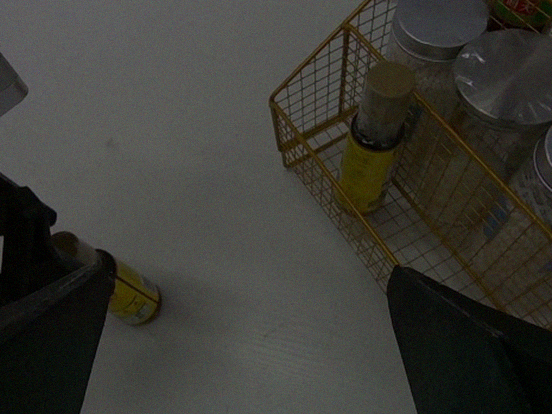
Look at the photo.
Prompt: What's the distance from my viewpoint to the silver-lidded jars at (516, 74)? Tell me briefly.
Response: About 27.2 cm from the camera.

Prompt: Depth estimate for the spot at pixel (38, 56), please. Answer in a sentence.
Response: It's roughly 57.8 cm from the lens.

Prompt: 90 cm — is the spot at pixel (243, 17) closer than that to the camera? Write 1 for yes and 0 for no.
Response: 1

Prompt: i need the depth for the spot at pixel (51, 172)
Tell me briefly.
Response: Roughly 50.1 cm from the viewpoint.

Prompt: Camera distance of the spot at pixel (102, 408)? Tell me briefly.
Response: Roughly 39.3 cm.

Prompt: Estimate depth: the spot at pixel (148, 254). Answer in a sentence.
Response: That's 45.0 cm.

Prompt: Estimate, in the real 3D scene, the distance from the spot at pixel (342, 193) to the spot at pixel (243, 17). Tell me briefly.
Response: Roughly 33.1 cm in a straight line.

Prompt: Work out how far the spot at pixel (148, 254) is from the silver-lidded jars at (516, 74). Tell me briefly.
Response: 33.8 cm or so.

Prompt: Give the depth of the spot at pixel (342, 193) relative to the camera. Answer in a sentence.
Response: The spot at pixel (342, 193) sits about 34.0 cm away.

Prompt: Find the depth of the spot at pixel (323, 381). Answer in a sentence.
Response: It's 38.9 cm away.

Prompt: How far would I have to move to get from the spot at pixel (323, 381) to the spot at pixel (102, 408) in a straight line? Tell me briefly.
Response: 19.2 cm

